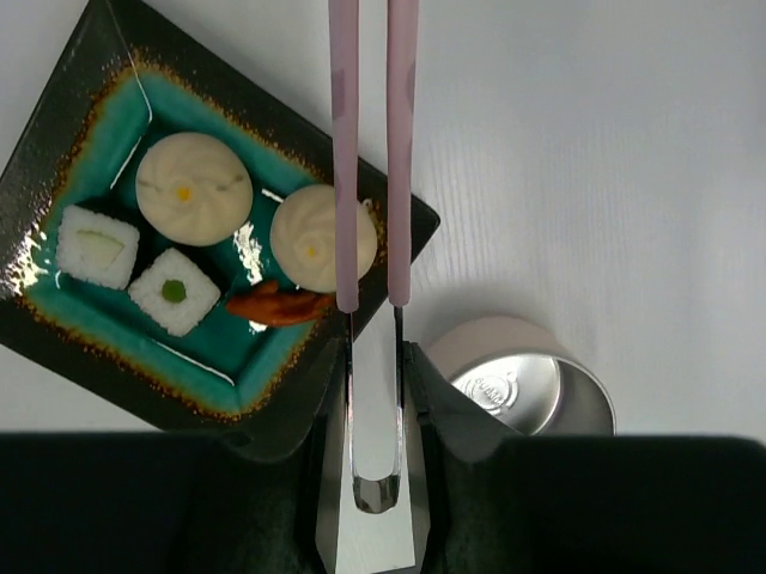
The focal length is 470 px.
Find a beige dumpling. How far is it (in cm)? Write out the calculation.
Pixel: (193, 182)
Edge pixels: (154, 227), (232, 150)
Apparent span = √((232 - 154)² + (227 - 150)²) = 110 px
Physical span ≈ 5.7 cm
Depth = focal length · physical span / apparent span = 470 · 5.7 / 110 = 24.4 cm
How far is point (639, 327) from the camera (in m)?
0.316
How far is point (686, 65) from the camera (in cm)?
26.7
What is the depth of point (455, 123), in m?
0.270
